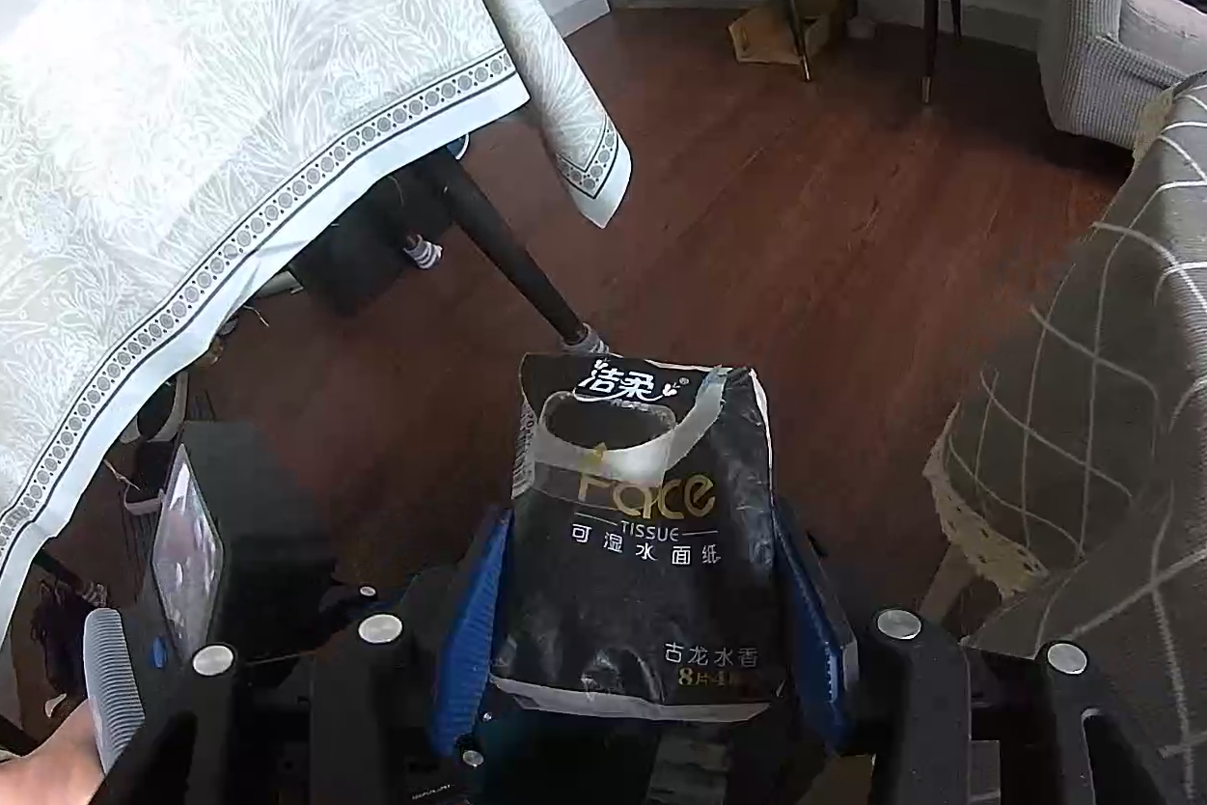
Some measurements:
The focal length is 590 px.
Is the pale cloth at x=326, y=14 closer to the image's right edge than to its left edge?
No
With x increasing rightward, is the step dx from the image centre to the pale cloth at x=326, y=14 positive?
No
